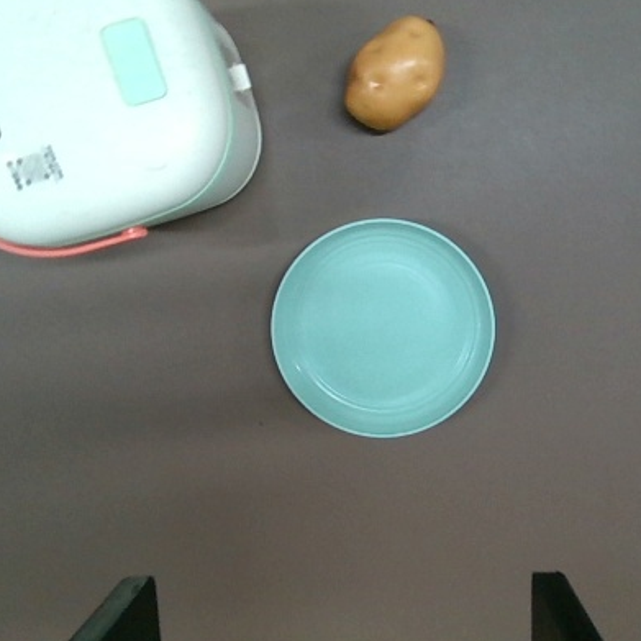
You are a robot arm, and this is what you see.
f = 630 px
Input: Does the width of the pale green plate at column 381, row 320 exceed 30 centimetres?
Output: nope
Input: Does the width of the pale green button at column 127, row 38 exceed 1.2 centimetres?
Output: yep
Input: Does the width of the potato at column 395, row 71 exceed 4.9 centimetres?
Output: yep
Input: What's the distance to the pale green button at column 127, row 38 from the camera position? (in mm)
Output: 357 millimetres
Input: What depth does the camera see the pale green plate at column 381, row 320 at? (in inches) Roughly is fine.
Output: 23 inches
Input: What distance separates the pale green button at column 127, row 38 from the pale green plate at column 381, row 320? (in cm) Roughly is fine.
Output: 30 centimetres
